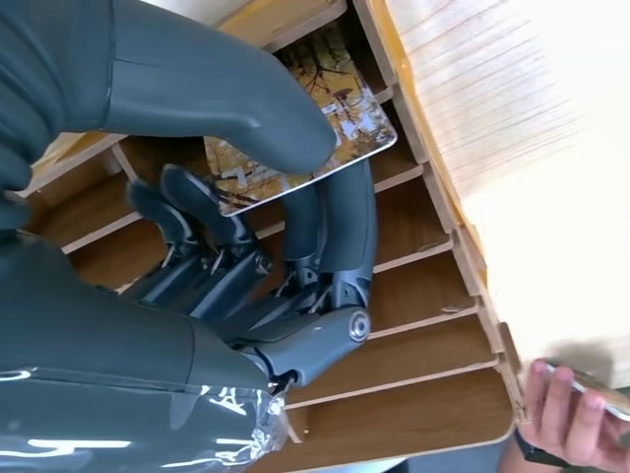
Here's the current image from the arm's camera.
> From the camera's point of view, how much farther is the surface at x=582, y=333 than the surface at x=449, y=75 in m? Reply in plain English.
Roughly 0.148 m farther from the camera.
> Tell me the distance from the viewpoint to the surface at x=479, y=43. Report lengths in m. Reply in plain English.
Maybe 0.207 m.
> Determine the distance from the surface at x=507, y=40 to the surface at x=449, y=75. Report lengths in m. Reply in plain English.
It's about 0.030 m.
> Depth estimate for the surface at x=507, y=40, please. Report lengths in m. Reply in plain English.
Approximately 0.205 m.
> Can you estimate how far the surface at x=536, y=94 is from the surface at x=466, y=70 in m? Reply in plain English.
Close to 0.040 m.
